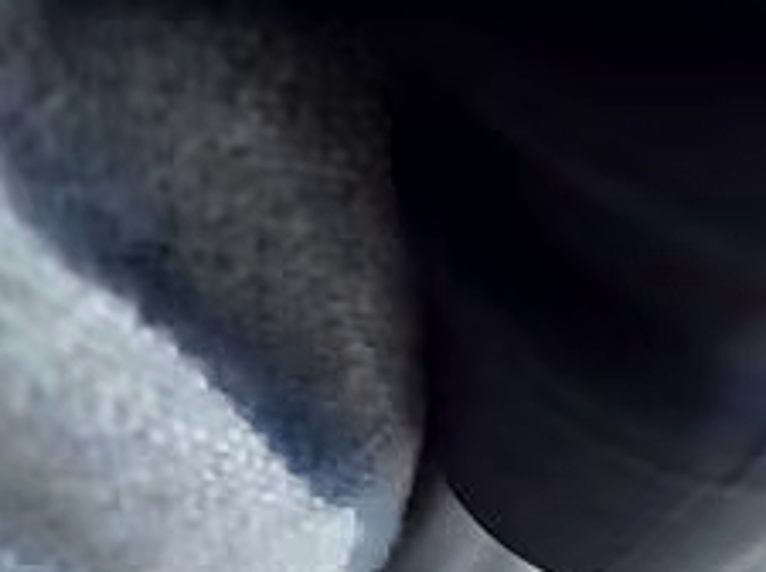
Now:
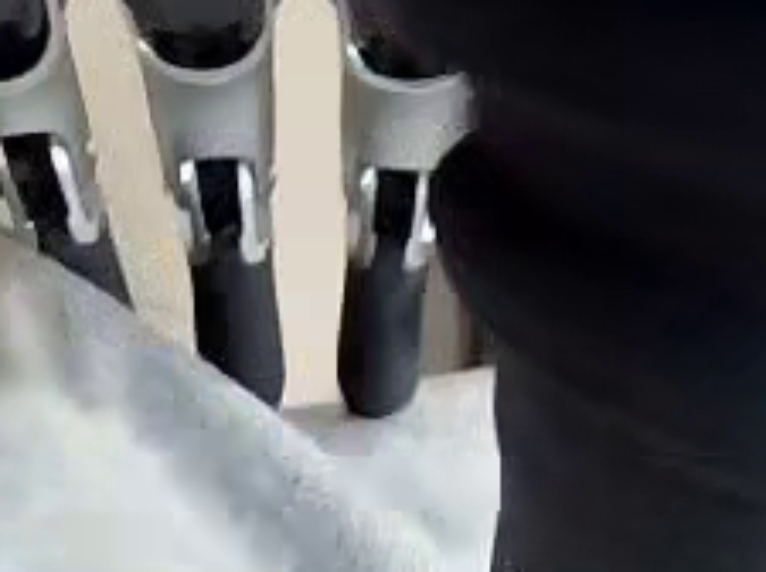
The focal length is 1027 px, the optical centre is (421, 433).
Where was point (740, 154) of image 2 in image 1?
on the gripper
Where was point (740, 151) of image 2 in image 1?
on the gripper
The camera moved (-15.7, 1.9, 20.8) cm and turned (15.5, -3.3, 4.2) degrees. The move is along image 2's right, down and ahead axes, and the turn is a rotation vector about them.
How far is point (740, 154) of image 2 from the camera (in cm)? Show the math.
Same point in image 1: it moves with the camera, so can't triangulate
Estimated depth ≈ 4.9 cm
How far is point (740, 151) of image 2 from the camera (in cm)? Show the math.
Same point in image 1: it moves with the camera, so can't triangulate
Estimated depth ≈ 4.9 cm
